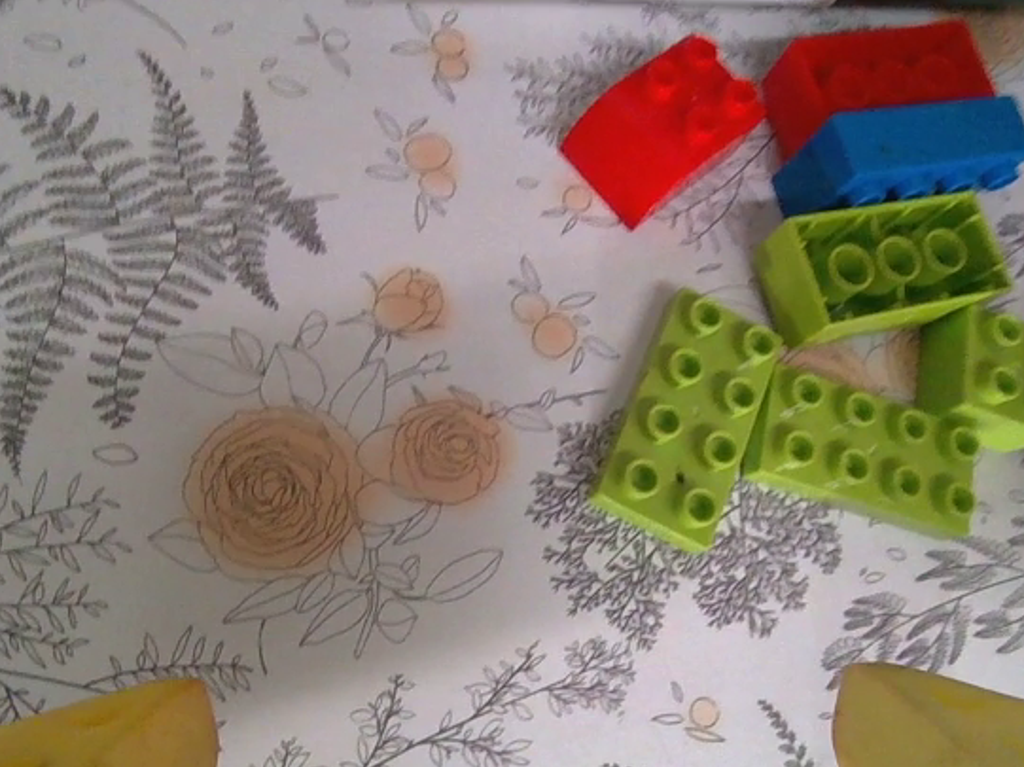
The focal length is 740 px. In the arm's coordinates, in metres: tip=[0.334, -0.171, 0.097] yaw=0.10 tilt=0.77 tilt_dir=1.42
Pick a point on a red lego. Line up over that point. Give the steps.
Red lego: at (674, 114)
Where the gripper would land: (443, 688)
Offset right in the picture ≈ 0.059 m
Offset up in the picture ≈ 0.146 m
Picture right, in the arm's axes = (cos(yaw), sin(yaw)) = (cos(0.10), sin(0.10)) = (0.995, 0.100)
Picture up, in the arm's axes = (-sin(yaw), cos(yaw)) = (-0.100, 0.995)
Move = offset right × picture right + offset up × picture up = 0.059 × (0.995, 0.100) + 0.146 × (-0.100, 0.995) = (0.044, 0.151) m
New position = tip + move = (0.334, -0.171) + (0.044, 0.151) = (0.378, -0.020) m
Length of the move = √(0.044² + 0.151²) = 0.157 m
Lined up already (within 0.02 m)? 0.157 ≥ 0.02, so no
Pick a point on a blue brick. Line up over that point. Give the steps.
Blue brick: at (934, 148)
Where the gripper would land: (443, 688)
Offset right in the picture ≈ 0.127 m
Offset up in the picture ≈ 0.136 m
Picture right, in the arm's axes = (cos(yaw), sin(yaw)) = (cos(0.10), sin(0.10)) = (0.995, 0.100)
Picture up, in the arm's axes = (-sin(yaw), cos(yaw)) = (-0.100, 0.995)
Move = offset right × picture right + offset up × picture up = 0.127 × (0.995, 0.100) + 0.136 × (-0.100, 0.995) = (0.113, 0.148) m
New position = tip + move = (0.334, -0.171) + (0.113, 0.148) = (0.447, -0.023) m
Length of the move = √(0.113² + 0.148²) = 0.186 m
Lined up already (within 0.02 m)? 0.186 ≥ 0.02, so no
